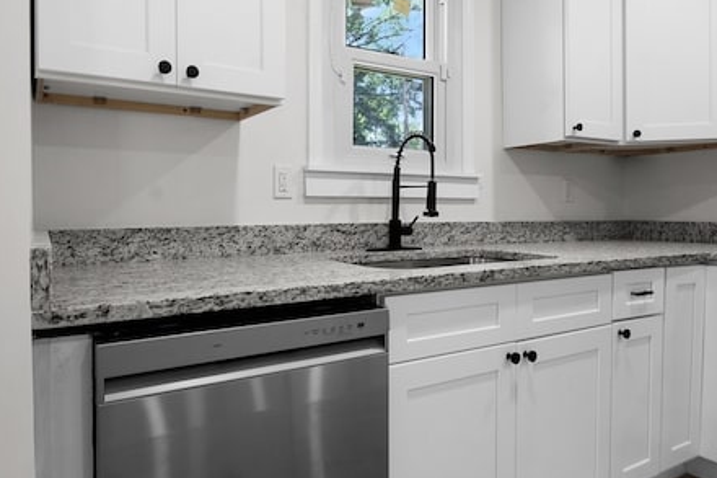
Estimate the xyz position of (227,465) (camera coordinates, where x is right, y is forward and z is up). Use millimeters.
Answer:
(-270, 1055, -460)

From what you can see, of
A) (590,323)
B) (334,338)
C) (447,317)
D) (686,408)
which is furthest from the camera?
(686,408)

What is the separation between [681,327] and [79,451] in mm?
2123

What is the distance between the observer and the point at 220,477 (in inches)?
41.3

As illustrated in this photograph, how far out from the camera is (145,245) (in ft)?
5.18

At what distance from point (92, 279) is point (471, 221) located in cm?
168

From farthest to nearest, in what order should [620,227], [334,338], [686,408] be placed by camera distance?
[620,227]
[686,408]
[334,338]

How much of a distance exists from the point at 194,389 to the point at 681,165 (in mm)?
2828

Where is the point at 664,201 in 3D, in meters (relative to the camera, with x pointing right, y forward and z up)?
(1.62, 2.97, 0.21)

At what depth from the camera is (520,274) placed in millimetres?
1600

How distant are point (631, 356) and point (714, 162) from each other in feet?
4.60

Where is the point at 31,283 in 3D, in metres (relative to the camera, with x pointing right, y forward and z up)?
(-0.56, 0.85, -0.08)

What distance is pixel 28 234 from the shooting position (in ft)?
2.67

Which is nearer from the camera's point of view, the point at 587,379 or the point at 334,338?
the point at 334,338

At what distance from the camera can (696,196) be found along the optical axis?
285 cm

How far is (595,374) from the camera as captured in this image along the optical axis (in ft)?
6.05

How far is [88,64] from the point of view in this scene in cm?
116

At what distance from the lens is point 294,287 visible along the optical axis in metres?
1.15

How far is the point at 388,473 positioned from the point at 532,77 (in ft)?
5.99

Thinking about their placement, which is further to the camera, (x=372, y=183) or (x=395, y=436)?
(x=372, y=183)

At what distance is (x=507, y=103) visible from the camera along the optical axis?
8.26ft

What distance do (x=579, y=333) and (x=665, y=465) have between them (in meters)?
0.77

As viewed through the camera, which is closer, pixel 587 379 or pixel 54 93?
pixel 54 93
